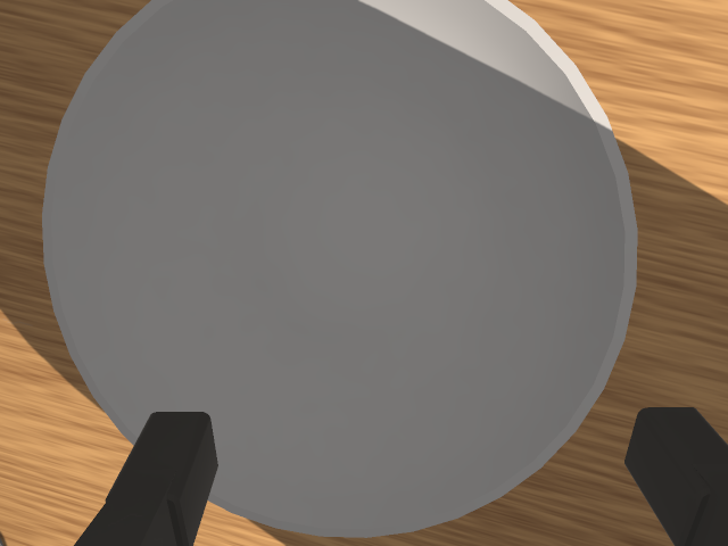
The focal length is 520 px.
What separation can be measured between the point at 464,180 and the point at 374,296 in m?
0.050

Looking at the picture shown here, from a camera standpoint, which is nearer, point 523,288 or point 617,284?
point 617,284

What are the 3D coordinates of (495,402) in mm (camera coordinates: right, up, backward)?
(42, -41, -167)

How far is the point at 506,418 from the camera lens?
0.163 m

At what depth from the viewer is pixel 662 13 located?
0.515ft

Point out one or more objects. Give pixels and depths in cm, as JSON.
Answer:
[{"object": "bowl", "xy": [344, 249], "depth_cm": 18.2}]

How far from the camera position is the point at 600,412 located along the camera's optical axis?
0.185 meters

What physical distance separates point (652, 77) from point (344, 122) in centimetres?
9.6

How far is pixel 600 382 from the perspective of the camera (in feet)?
0.464

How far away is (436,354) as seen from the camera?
18.3 cm

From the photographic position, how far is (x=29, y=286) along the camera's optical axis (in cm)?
20.7

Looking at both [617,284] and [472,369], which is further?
[472,369]

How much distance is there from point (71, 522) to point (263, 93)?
0.201 m

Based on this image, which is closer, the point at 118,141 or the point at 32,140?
the point at 118,141

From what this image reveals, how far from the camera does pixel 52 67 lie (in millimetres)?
187

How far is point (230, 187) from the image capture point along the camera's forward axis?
18.2 cm

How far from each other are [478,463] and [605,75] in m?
0.126

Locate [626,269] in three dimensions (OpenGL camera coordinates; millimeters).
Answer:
(67, 1, -134)
